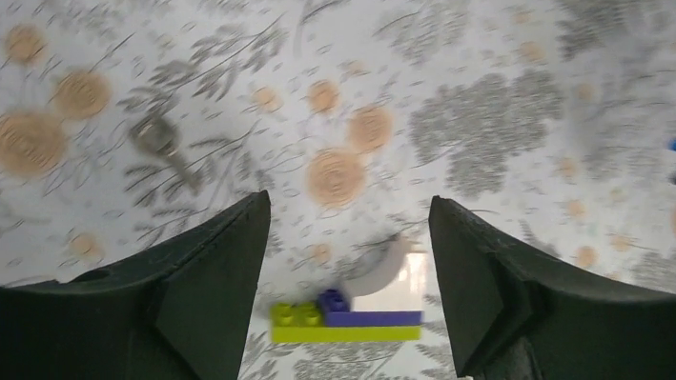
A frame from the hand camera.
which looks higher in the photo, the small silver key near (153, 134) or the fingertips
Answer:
the small silver key near (153, 134)
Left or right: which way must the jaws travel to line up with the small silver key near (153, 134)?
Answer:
left
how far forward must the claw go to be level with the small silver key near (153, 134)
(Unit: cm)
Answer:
8.7
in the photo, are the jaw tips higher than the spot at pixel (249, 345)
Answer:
yes
